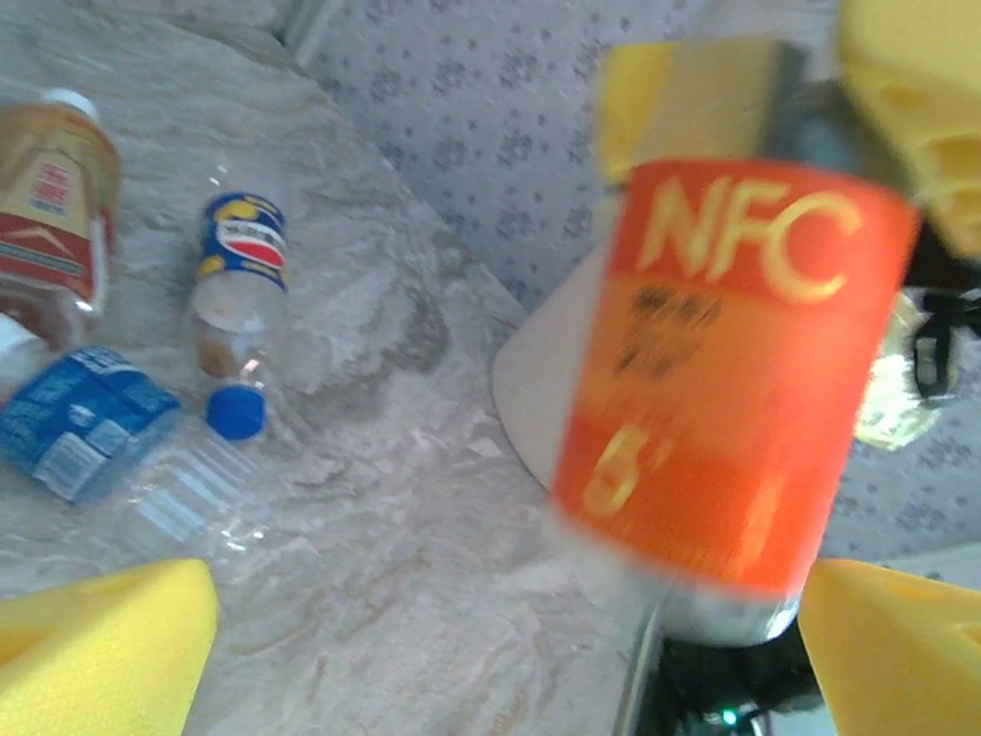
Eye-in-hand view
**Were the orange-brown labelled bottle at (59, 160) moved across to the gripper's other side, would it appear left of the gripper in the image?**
No

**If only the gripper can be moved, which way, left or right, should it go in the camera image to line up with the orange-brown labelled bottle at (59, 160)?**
Left

